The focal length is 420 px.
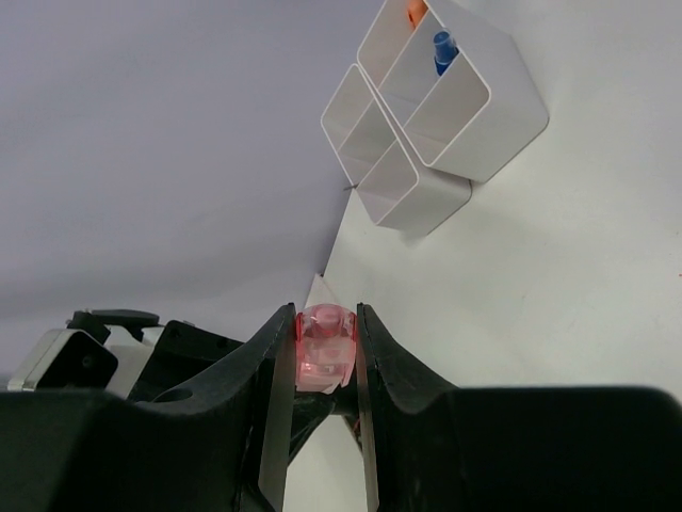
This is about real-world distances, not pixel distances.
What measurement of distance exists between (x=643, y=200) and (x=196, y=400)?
0.32 meters

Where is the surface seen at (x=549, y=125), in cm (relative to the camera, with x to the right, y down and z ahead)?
(18.2, -11.8, 36.9)

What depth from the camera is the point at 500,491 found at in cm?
2.9

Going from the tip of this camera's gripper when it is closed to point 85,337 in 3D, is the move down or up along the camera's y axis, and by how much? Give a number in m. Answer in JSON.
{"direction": "down", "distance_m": 0.027}

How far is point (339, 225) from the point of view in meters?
0.79

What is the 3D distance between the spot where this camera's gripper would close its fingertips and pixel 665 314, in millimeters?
234

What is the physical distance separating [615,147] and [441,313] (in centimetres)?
22.5

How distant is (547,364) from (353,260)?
38.5 centimetres

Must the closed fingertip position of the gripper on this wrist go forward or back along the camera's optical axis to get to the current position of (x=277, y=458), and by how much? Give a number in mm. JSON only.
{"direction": "back", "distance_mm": 51}

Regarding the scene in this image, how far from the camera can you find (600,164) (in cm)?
31.7

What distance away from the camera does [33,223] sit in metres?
0.62

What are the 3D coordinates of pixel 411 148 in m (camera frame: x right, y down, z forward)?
(0.069, -0.111, 0.422)

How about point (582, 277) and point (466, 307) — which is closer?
point (582, 277)

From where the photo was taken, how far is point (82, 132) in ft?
1.97

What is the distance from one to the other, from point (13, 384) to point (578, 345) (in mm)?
360

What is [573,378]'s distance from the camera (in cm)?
30.6

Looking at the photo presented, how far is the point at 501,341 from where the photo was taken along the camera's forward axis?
374mm

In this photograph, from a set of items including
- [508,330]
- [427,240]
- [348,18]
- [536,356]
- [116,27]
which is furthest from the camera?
[348,18]

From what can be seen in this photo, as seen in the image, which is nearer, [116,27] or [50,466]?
[50,466]

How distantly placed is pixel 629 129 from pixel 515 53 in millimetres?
158

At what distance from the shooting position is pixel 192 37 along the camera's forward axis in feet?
1.96

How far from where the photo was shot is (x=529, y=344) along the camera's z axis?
0.35 meters

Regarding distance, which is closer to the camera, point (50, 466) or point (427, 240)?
point (50, 466)

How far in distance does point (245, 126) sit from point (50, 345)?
0.50 metres

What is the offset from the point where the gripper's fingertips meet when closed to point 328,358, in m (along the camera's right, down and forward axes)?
(0.000, 0.016, 0.002)

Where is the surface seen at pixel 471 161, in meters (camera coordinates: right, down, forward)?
(0.123, -0.093, 0.401)

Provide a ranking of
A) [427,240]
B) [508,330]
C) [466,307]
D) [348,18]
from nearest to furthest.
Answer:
[508,330] → [466,307] → [427,240] → [348,18]
